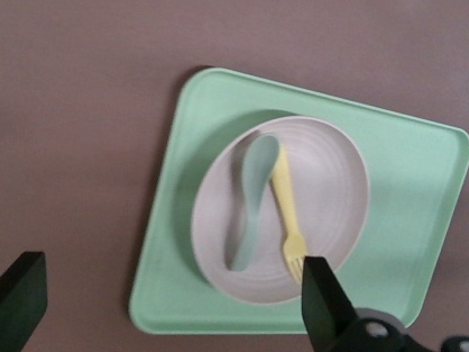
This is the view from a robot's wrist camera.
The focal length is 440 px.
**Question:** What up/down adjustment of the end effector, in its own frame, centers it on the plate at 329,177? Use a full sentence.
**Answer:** The up/down offset of the plate at 329,177 from the tool axis, in the end effector's frame, is 0.027 meters down.

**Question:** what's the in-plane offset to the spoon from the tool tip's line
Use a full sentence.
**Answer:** To line the gripper up with the spoon, it should move 0.065 meters to the right and 0.005 meters up.

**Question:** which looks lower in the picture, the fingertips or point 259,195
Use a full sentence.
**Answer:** The fingertips are lower in the picture.

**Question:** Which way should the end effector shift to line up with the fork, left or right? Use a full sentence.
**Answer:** Relative to the gripper, the fork is on the right.

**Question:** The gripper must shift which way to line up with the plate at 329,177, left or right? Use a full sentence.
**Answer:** For alignment with the plate at 329,177, the direction of travel is right.

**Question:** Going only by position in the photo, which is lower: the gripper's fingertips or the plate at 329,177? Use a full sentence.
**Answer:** In the photo, the gripper's fingertips appear lower than the plate at 329,177.

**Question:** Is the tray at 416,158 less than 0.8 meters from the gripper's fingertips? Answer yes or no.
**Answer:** yes

